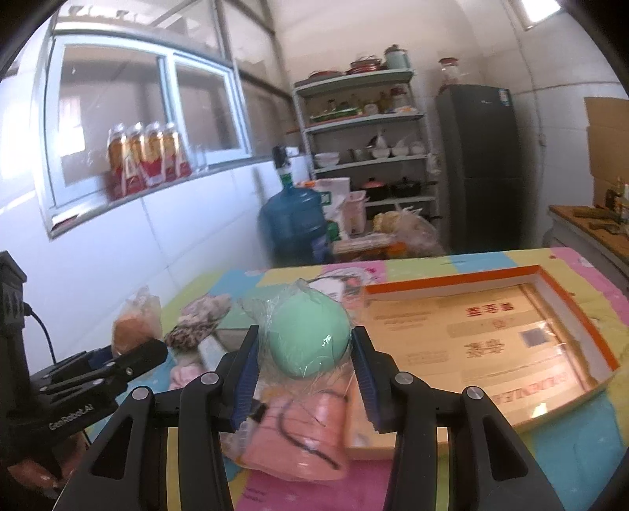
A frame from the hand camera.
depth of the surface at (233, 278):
1.8 feet
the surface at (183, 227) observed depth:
2.0 feet
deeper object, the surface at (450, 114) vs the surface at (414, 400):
The surface at (450, 114)
